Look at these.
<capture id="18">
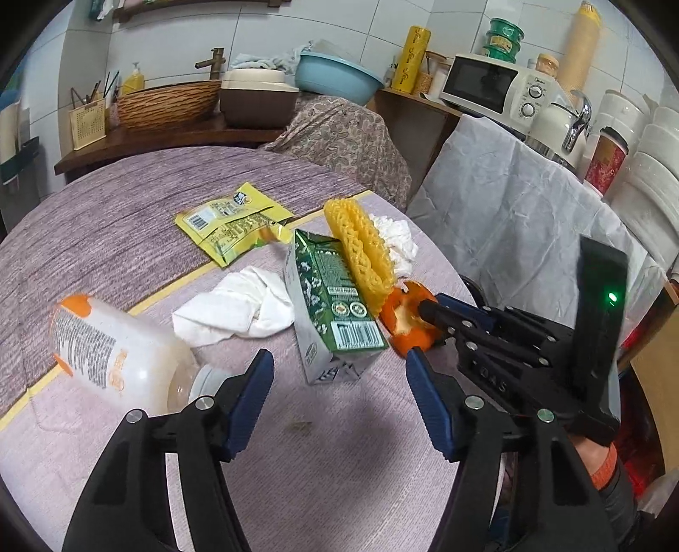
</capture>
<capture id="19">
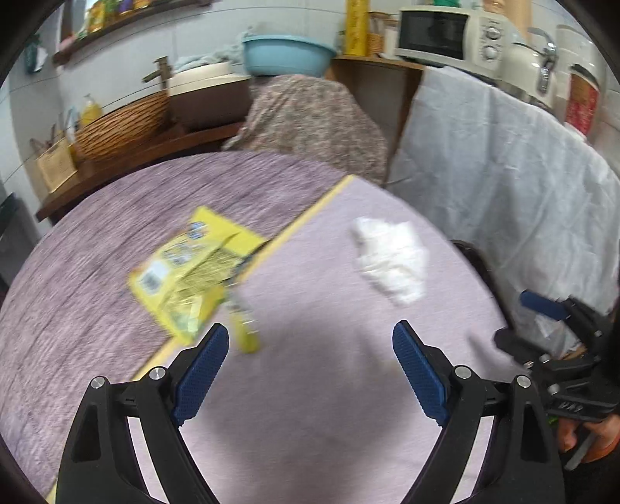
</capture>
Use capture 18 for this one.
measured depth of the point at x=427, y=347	213 millimeters
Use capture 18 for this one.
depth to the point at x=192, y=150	427 millimeters
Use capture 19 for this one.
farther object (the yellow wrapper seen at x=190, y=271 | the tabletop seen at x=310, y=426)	the yellow wrapper
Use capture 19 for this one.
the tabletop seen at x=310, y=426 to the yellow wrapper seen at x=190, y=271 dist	159 millimeters
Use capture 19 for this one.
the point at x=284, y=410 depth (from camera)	135 millimeters
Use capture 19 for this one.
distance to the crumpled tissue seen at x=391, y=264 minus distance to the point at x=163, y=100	-297 millimeters
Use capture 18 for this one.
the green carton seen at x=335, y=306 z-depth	166 millimeters
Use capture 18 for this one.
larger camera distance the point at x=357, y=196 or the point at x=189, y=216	the point at x=357, y=196
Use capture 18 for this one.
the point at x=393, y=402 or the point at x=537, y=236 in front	the point at x=393, y=402
